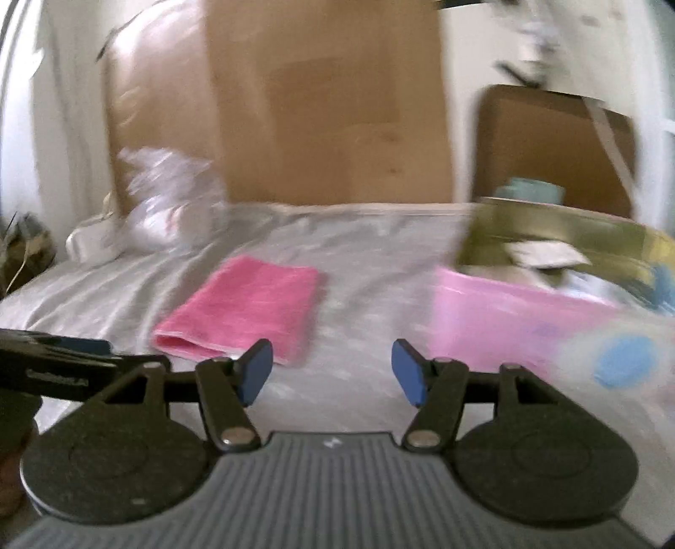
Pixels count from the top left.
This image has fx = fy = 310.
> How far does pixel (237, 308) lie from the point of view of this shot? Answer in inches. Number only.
11.1
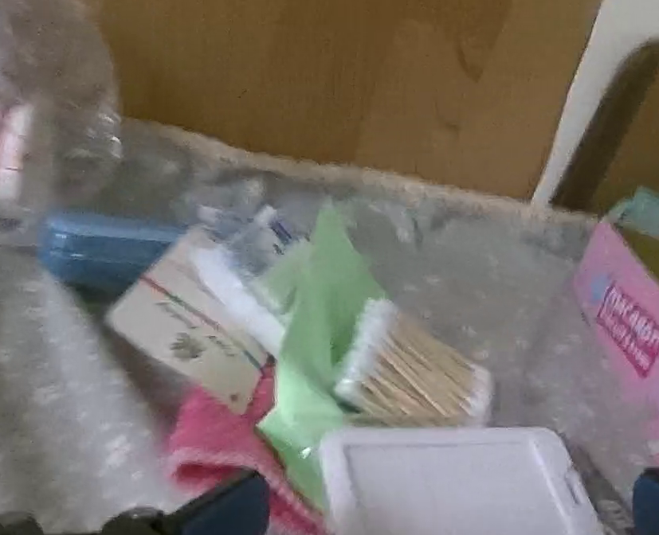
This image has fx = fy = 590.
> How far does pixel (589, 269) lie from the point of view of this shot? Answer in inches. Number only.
18.0
